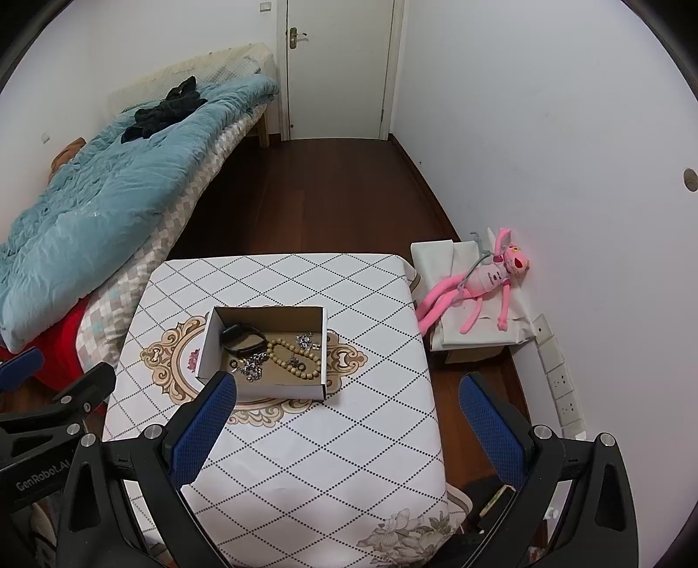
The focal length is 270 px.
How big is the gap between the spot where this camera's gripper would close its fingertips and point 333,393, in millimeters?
281

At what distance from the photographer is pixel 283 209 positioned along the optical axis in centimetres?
139.5

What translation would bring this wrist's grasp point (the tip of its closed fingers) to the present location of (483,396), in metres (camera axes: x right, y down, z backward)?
(0.050, 0.001, 0.042)

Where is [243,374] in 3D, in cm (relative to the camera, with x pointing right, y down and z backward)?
(-16.3, 12.2, -39.2)

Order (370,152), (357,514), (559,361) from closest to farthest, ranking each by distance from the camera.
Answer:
(357,514) → (559,361) → (370,152)

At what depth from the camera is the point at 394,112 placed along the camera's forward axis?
187.6 centimetres

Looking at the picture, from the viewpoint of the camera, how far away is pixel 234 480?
29.2 centimetres

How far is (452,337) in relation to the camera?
731 mm

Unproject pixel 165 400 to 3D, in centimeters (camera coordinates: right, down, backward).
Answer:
(-30.1, 17.2, -34.8)

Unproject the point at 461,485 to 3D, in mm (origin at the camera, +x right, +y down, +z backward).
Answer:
(367, 598, -646)

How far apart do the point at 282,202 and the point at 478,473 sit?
1.577m

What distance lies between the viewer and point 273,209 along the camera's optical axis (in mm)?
1396

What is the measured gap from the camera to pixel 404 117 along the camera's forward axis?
1.679 meters

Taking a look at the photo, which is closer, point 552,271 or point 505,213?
point 552,271

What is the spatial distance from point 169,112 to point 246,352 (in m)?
1.471

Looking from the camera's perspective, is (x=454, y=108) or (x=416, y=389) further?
(x=454, y=108)

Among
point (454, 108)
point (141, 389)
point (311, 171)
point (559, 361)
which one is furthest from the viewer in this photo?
point (311, 171)

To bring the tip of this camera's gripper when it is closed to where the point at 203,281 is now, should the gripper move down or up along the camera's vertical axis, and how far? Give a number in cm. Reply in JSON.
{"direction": "up", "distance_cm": 6.9}

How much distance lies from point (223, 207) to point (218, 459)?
142.9 centimetres

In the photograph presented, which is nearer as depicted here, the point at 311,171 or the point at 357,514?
the point at 357,514

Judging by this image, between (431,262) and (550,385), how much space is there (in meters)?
0.585

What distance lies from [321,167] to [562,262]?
1.600m

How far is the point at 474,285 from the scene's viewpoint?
0.812 metres

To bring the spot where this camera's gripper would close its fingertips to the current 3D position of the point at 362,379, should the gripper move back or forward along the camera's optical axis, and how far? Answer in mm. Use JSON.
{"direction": "forward", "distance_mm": 274}

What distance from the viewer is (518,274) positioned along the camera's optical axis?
0.713 meters

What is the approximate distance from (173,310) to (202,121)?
92.3 centimetres

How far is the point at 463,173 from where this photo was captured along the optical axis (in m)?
1.052
